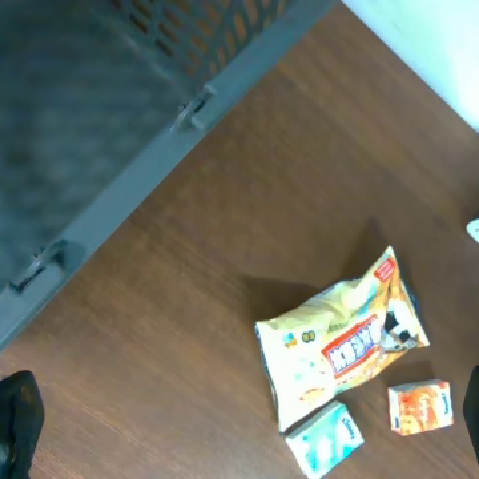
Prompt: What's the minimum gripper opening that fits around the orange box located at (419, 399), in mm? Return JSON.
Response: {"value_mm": 57}

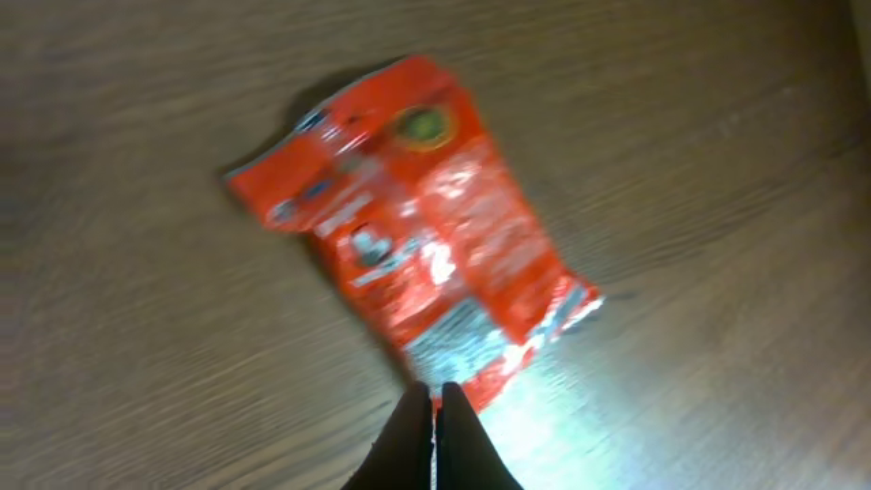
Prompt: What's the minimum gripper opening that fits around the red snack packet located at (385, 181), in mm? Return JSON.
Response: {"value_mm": 96}

